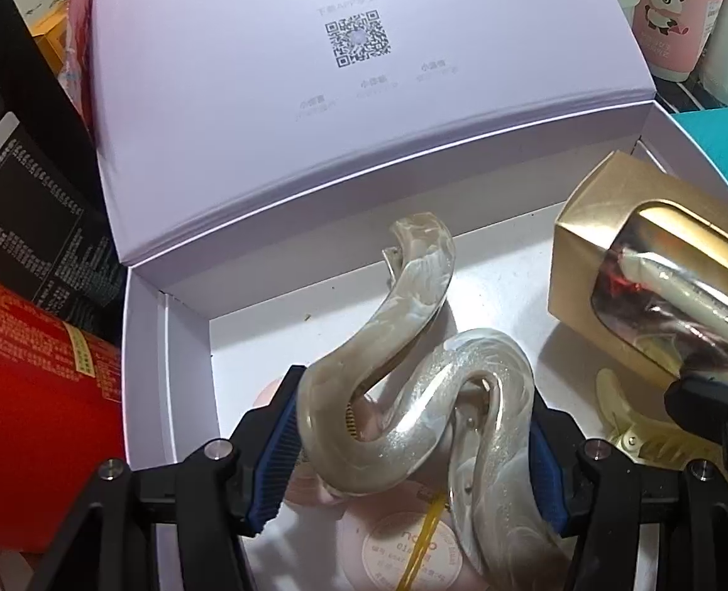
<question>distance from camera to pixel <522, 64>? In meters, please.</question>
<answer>0.107 meters</answer>
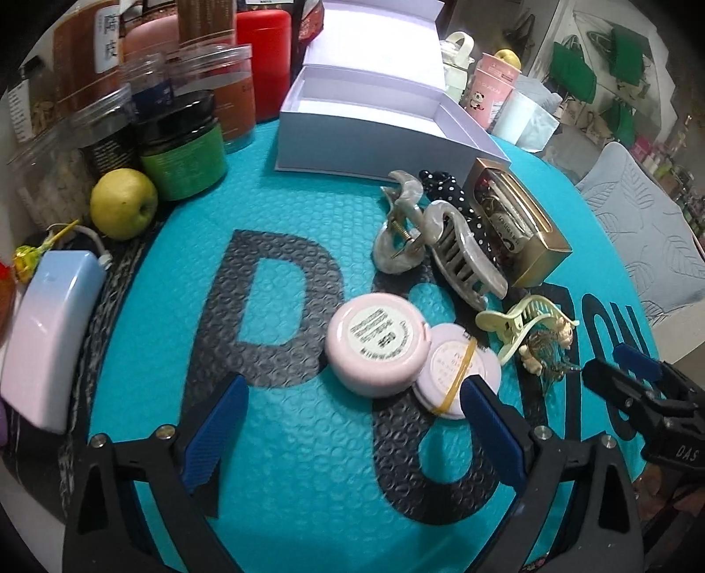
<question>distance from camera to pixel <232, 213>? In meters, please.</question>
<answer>0.180 meters</answer>
